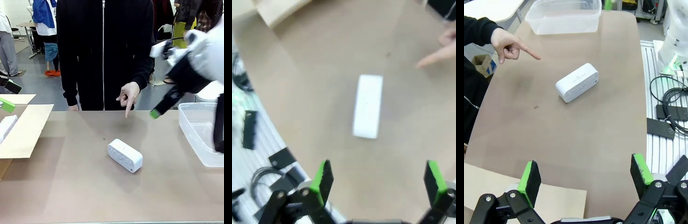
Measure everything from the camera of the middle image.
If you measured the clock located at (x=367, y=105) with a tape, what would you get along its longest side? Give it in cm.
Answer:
13.1 cm
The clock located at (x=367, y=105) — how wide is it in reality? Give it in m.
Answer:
0.052 m
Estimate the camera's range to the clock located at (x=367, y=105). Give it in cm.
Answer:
34.0 cm
